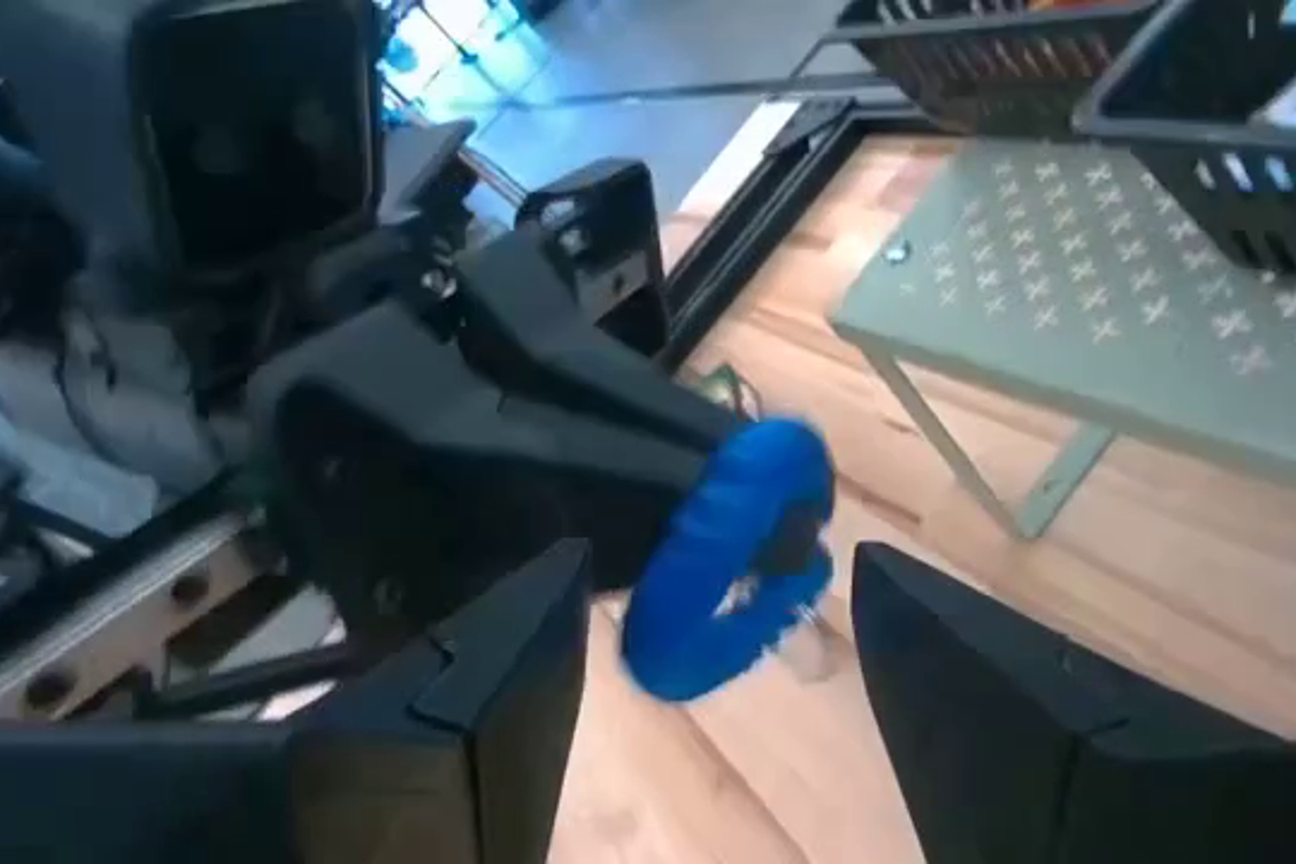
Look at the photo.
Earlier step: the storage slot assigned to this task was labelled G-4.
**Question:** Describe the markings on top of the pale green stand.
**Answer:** Rows of small X-shaped marks

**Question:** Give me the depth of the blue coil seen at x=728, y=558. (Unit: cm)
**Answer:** roughly 11.0 cm

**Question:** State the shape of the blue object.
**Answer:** Elongated oval loop

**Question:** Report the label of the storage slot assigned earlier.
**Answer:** G-4

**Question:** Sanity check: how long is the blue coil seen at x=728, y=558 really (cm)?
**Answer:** roughly 4.6 cm

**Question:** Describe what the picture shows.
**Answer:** A black robot gripper reaches toward a blue looped object held by another black gripper above a wooden surface, with a pale green stand and dark baskets nearby.

